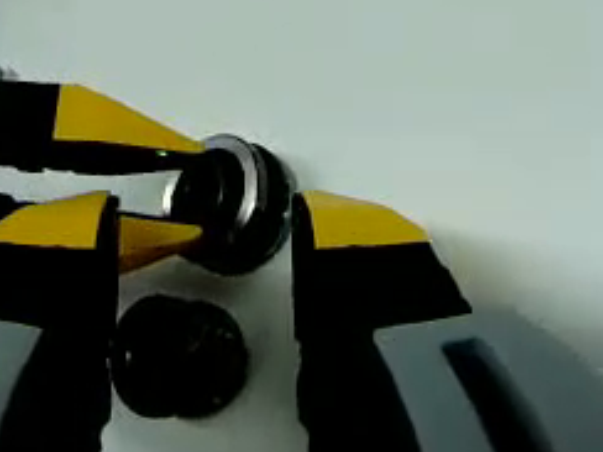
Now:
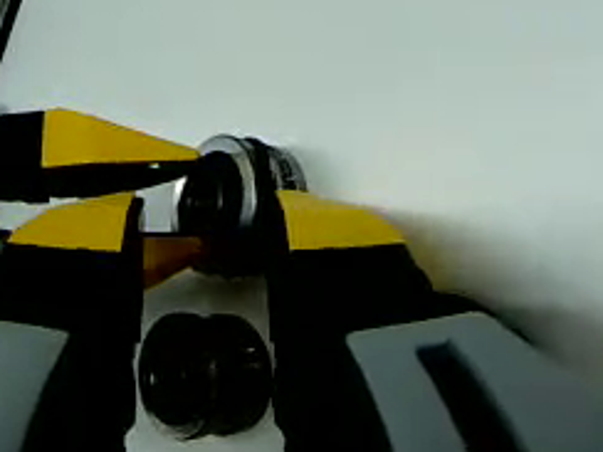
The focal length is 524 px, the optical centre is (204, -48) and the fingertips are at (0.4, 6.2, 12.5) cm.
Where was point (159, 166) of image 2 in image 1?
[165, 154]
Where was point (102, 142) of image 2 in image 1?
[113, 123]
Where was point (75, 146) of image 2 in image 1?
[86, 123]
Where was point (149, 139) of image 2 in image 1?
[158, 127]
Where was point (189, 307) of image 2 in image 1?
[170, 291]
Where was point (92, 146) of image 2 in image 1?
[103, 126]
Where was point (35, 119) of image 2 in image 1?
[51, 91]
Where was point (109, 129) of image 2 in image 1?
[122, 112]
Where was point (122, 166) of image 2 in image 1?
[129, 149]
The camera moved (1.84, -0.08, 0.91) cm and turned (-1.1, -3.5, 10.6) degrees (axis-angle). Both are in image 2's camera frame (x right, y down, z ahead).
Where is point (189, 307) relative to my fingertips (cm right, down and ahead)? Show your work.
Same point in image 1: (170, 291)
Lens distortion: too large to triangulate
Depth by eye ~ 15.3 cm
Right of the camera ~ -0.5 cm
Down from the camera ~ 12.5 cm
Offset = (right, down, depth) - fingertips = (-0.5, 12.5, 15.3) - (0.4, 6.2, 12.5) = (-0.9, 6.3, 2.8) cm
Is that point where the fingertips would close? no
